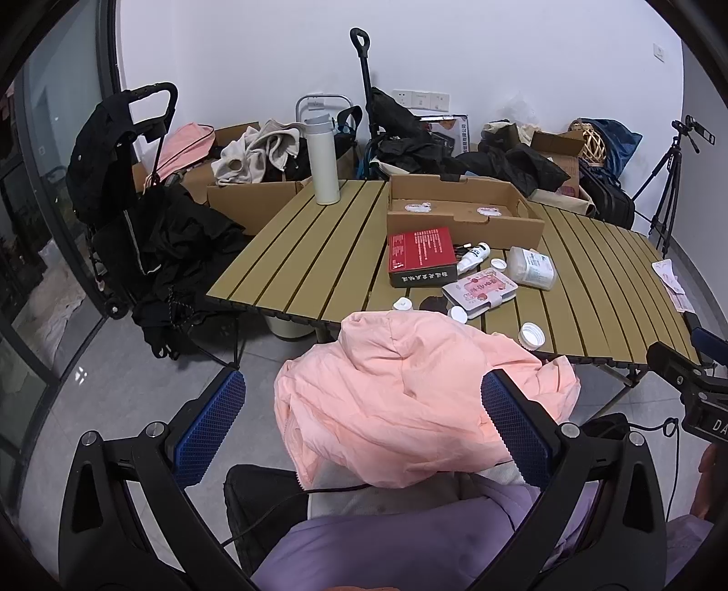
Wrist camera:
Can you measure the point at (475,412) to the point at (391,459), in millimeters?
87 mm

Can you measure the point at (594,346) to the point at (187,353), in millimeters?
1108 mm

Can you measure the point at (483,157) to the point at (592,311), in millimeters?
747 mm

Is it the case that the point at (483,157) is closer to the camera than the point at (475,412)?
No

